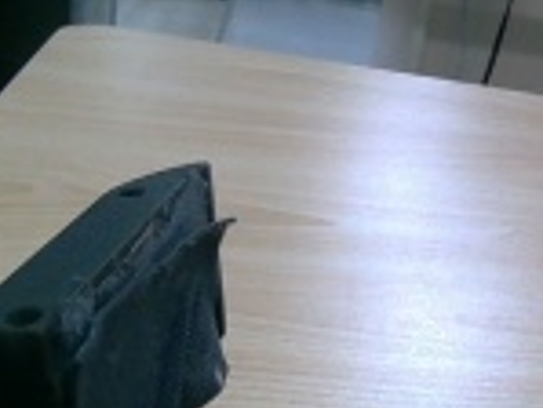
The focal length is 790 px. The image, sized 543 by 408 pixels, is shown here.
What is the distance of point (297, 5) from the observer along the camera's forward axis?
3239 mm

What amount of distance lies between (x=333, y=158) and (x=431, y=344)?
12.4 centimetres

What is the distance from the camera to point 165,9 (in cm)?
287.3

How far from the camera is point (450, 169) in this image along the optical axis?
1.094 feet

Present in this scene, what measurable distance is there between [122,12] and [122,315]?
278.6 centimetres

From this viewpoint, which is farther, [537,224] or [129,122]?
[129,122]

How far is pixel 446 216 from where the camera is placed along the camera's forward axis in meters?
0.292

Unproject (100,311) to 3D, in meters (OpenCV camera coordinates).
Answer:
(-0.015, 0.009, 0.075)

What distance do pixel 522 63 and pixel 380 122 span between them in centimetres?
126.4

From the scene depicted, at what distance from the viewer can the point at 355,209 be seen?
28.9 centimetres

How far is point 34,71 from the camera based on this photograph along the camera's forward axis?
36.7 centimetres

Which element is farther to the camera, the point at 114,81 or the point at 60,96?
the point at 114,81

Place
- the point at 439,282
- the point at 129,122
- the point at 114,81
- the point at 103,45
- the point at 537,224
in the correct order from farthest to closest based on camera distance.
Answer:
the point at 103,45, the point at 114,81, the point at 129,122, the point at 537,224, the point at 439,282

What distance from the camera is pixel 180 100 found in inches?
14.20

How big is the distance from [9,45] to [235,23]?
1702 millimetres

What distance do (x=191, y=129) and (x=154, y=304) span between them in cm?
25.4

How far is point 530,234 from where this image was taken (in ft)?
0.945

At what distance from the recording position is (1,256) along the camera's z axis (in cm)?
23.6

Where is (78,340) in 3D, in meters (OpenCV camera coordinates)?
(-0.016, 0.011, 0.072)

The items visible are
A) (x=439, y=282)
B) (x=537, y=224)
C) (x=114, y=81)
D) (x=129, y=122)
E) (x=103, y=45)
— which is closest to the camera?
(x=439, y=282)

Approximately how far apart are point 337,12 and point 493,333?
10.343ft

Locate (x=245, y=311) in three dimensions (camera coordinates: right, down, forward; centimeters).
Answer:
(-0.6, 2.9, 22.4)
